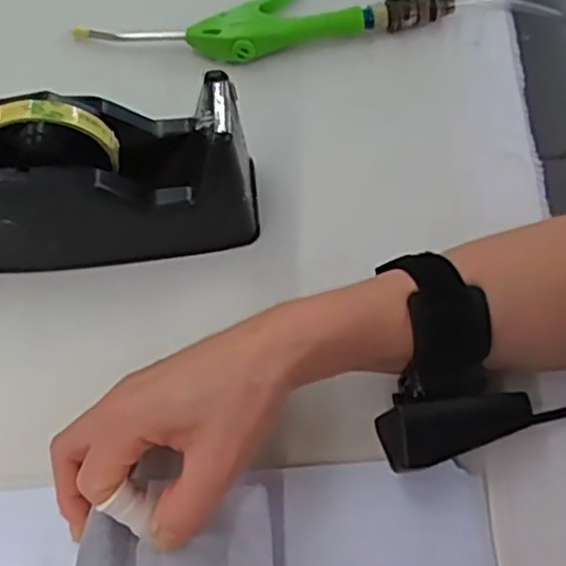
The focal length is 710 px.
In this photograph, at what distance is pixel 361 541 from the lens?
364 mm

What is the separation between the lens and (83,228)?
0.406 m

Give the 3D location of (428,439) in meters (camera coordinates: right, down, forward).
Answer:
(0.068, 0.073, 0.349)

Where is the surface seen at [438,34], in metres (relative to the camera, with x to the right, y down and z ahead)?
(0.111, -0.179, 0.513)

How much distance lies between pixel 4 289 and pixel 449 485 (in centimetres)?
27.8

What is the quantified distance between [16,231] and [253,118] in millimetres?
178

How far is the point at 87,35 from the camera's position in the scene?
520mm

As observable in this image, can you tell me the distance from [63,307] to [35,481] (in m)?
0.100

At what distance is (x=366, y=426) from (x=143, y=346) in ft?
0.431

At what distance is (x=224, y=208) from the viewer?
40.6 cm

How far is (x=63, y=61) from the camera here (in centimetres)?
54.3

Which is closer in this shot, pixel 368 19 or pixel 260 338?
pixel 260 338

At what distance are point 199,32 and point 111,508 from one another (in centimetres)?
32.9

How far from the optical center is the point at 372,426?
37.8 cm

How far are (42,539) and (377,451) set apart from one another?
0.179m

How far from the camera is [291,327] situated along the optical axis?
13.12 inches

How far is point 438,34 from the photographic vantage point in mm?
513

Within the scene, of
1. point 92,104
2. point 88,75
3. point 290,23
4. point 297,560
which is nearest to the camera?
point 297,560

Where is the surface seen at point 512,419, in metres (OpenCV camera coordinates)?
(0.109, 0.065, 0.358)

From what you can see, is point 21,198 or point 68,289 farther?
point 68,289

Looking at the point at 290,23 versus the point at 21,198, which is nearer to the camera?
the point at 21,198

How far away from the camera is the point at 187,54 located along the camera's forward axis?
51.8 centimetres

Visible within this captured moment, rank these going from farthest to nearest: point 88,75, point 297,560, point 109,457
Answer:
point 88,75, point 297,560, point 109,457
